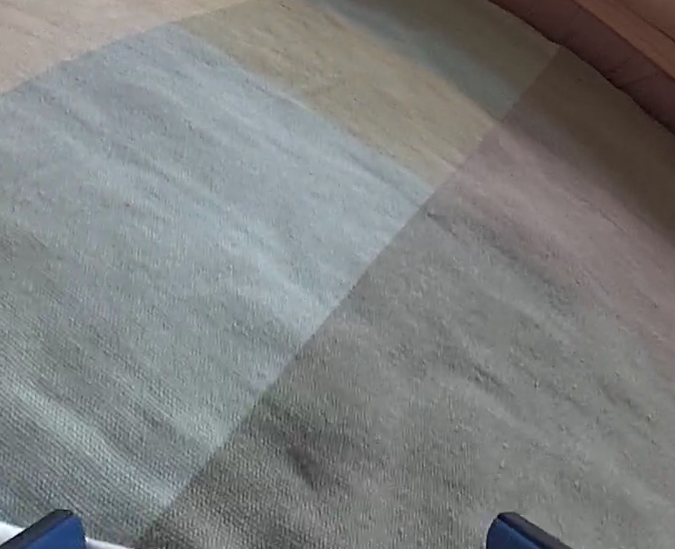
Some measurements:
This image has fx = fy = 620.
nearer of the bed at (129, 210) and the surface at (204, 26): bed at (129, 210)
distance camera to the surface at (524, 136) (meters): 0.392
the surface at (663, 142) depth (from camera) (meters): 0.536
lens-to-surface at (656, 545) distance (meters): 0.201
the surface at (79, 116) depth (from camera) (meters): 0.246
